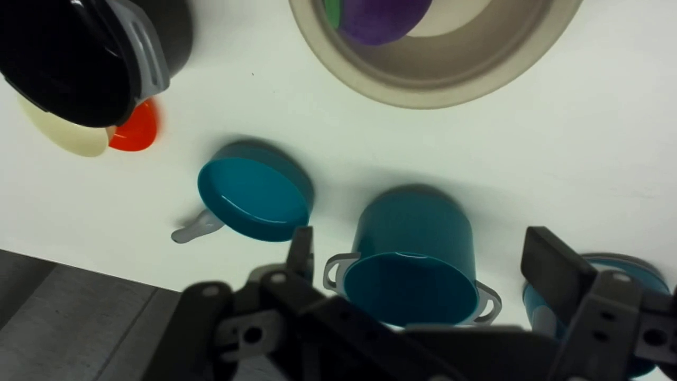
What's the range from the camera to point (483, 159)? A rough figure will do. Reply in plain English.
I'd estimate 319 mm.

What's the depth of the plushie at (383, 21) in this frame? A rough figure will do. Reply in plain English.
197 mm from the camera.

Find the distance between point (583, 215) and the camera. A rough figure will do. Reply in plain English.
I'd say 336 mm.

What depth does the camera see point (221, 334) at? A rough figure will do. Reply in plain English.
The depth is 97 mm.

